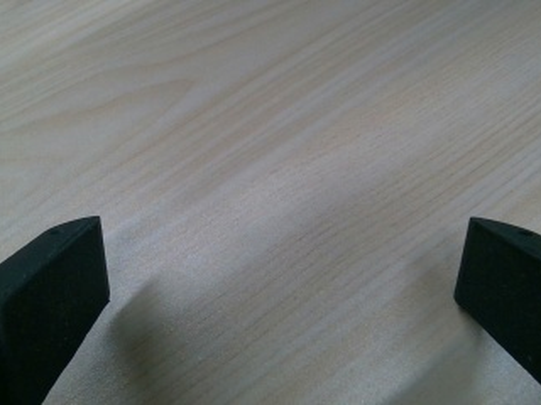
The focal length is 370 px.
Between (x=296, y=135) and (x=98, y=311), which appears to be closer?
(x=98, y=311)

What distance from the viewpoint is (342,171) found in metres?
0.143

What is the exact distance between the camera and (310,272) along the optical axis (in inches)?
4.85

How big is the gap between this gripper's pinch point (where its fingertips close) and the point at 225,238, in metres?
0.025

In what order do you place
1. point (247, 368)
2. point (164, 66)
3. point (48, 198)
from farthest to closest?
1. point (164, 66)
2. point (48, 198)
3. point (247, 368)

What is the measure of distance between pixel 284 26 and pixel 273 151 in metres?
0.080

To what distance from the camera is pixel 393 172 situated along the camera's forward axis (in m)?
0.142

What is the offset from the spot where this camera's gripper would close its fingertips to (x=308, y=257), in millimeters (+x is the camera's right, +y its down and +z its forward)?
(11, 11, 12)

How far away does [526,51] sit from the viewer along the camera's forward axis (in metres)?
0.174

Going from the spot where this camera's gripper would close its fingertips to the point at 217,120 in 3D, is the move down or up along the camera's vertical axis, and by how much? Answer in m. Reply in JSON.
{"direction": "up", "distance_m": 0.043}

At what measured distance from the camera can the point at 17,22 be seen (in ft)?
0.641

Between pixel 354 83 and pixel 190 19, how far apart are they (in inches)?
3.74

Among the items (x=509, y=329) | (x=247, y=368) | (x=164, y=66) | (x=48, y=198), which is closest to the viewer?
(x=509, y=329)

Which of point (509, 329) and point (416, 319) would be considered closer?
point (509, 329)

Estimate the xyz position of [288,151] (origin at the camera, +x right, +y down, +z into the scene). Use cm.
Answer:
(0.7, -2.1, 14.8)

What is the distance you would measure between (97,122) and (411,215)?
135mm

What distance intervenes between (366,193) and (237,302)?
6.1 cm

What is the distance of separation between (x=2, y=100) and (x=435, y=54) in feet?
0.672

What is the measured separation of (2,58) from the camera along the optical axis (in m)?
0.181

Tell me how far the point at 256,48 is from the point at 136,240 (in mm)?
110

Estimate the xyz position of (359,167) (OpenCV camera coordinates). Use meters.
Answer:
(0.034, -0.013, 0.144)

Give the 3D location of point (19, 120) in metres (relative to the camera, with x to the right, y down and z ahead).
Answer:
(-0.115, -0.037, 0.159)

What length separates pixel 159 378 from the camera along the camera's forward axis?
0.108m

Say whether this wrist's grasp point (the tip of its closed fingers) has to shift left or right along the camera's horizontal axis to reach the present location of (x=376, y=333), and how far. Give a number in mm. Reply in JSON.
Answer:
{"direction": "right", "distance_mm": 30}

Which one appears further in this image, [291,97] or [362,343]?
[291,97]

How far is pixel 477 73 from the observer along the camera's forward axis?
167 millimetres

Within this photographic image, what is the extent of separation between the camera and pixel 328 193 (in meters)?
0.138
